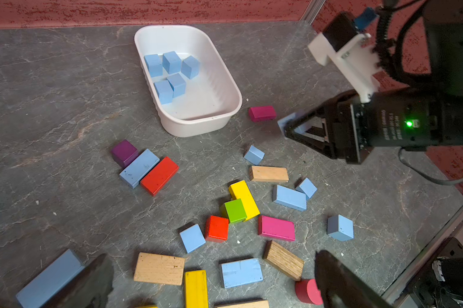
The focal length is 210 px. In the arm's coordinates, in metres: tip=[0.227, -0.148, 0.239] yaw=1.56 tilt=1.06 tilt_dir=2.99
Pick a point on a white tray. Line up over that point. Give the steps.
White tray: pixel (201, 123)
Spot straight below the gripper: (173, 278)
Offset right in the picture ≈ 0.023 m
Offset up in the picture ≈ 0.213 m
Picture right, in the arm's axes = (cos(yaw), sin(yaw)) = (cos(1.56), sin(1.56)) = (0.011, 1.000)
Picture up, in the arm's axes = (-sin(yaw), cos(yaw)) = (-1.000, 0.011)
Move = offset right · picture right + offset up · picture up = 0.023 · (0.011, 1.000) + 0.213 · (-1.000, 0.011) = (-0.213, 0.025) m
Goal = tip + move = (0.227, -0.148) + (-0.213, 0.025) = (0.014, -0.123) m
Distance to move = √((-0.213)² + 0.025²) = 0.214 m
Lined up before moving (within 0.02 m)? 0.214 ≥ 0.02, so no
